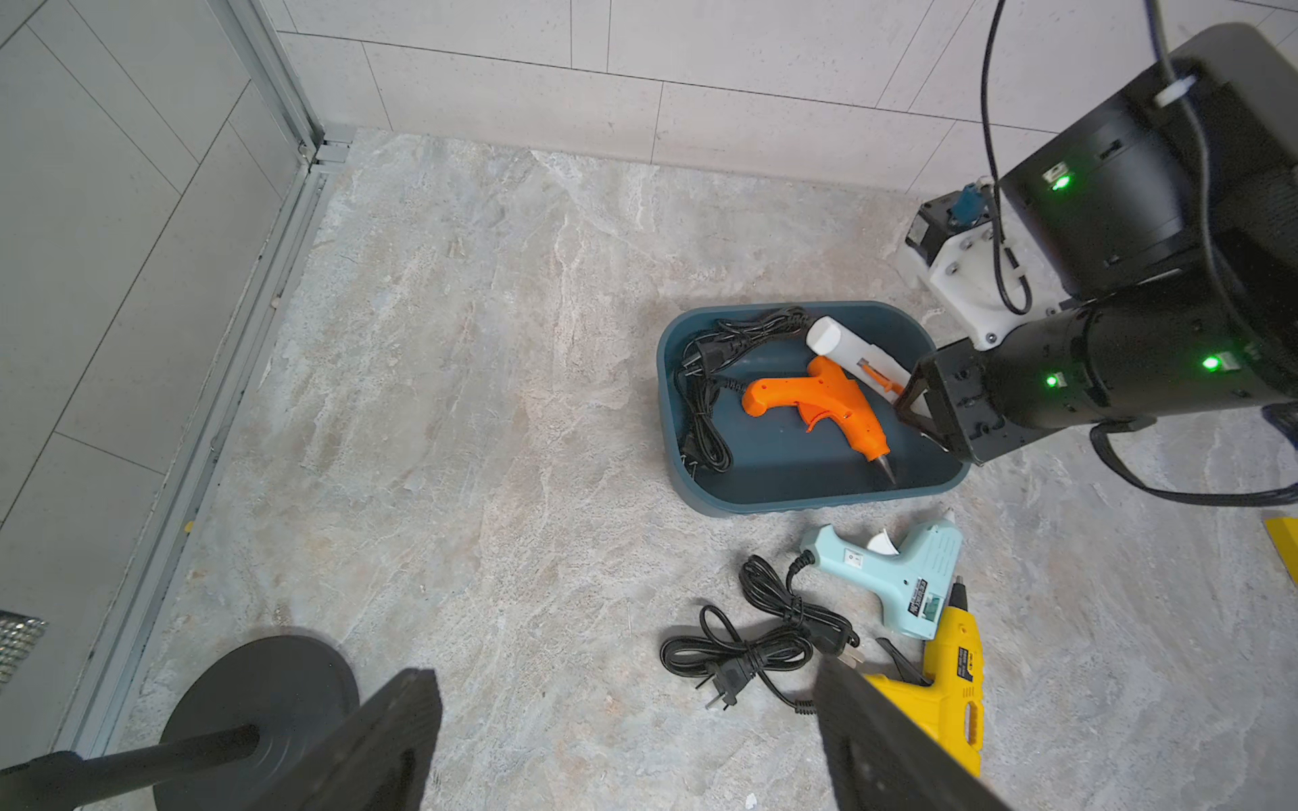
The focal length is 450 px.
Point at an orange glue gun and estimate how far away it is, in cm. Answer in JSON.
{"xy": [814, 406], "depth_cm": 40.4}
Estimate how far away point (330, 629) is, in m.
0.314
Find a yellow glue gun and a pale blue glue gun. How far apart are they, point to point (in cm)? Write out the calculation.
Yellow glue gun: pixel (955, 673), depth ≈ 32.3 cm
Pale blue glue gun: pixel (906, 570), depth ≈ 34.9 cm
Offset in the image plane ≈ 6.5 cm
Depth offset = 34.9 - 32.3 = 2.6 cm
Distance = √(offset in the image plane² + depth offset²) = √(6.5² + 2.6²) = 7.0 cm
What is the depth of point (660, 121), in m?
0.525
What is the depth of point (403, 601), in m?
0.326
